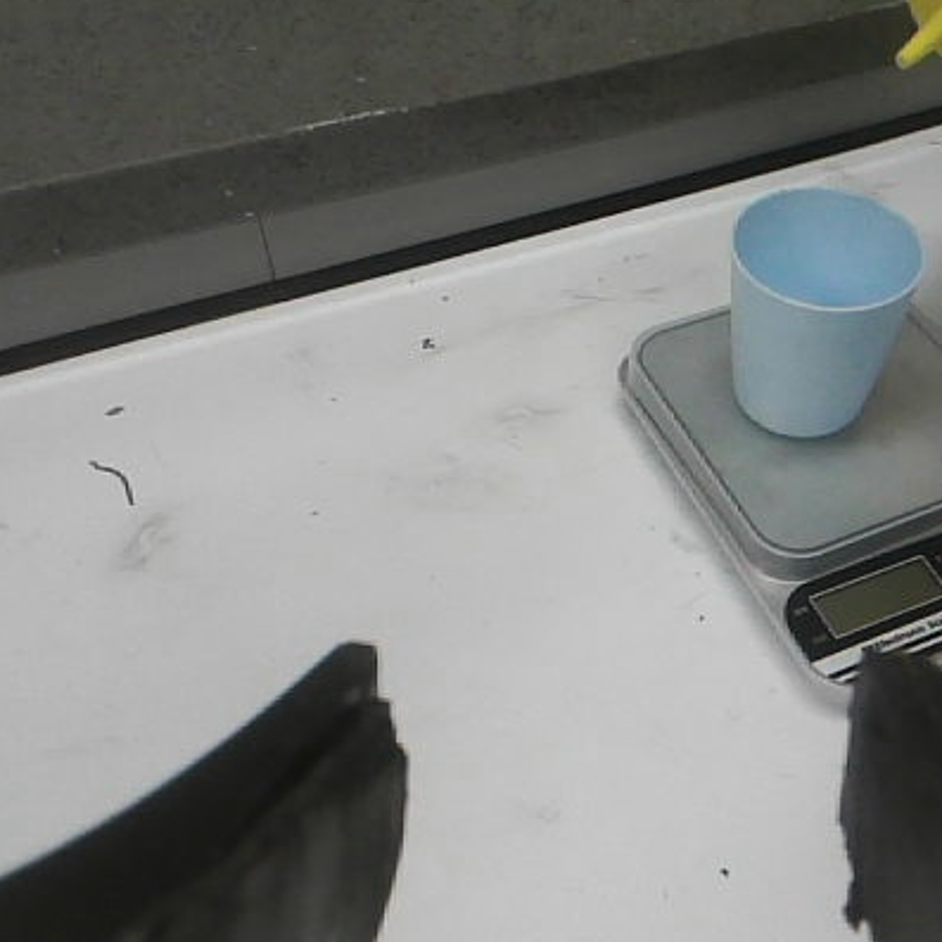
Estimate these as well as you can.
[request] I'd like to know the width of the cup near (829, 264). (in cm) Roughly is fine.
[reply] 7 cm
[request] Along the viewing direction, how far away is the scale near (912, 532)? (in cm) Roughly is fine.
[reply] 47 cm
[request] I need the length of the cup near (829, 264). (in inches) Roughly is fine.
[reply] 4 in
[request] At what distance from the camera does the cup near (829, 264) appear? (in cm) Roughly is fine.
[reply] 48 cm
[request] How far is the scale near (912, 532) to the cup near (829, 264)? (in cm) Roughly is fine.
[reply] 12 cm
